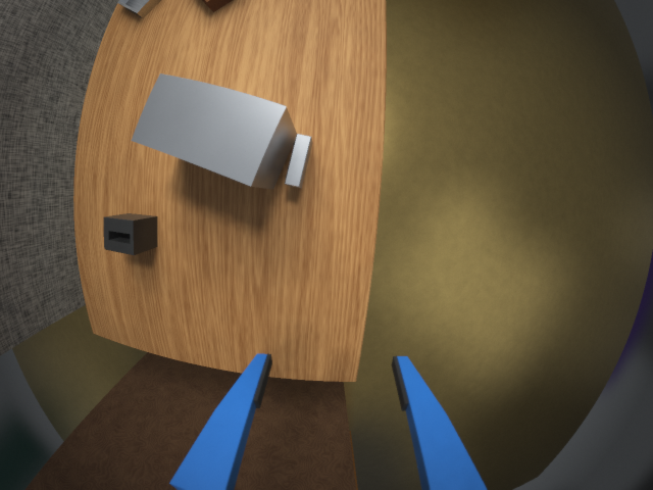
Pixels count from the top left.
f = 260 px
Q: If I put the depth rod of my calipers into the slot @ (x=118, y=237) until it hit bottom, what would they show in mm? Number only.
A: 24
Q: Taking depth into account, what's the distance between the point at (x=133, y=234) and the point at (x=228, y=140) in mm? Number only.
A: 188
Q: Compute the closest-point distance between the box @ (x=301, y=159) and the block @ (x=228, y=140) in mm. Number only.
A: 6
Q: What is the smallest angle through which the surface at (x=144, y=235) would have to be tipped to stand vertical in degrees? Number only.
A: 0
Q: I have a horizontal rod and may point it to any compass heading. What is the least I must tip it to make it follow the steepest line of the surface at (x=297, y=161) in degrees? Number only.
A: 0
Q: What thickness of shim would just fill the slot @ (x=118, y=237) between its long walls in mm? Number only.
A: 13
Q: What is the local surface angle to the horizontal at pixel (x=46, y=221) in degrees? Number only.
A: 90
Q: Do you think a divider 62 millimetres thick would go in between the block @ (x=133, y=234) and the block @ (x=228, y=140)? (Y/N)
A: Y
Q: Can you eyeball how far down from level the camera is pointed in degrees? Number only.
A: 79
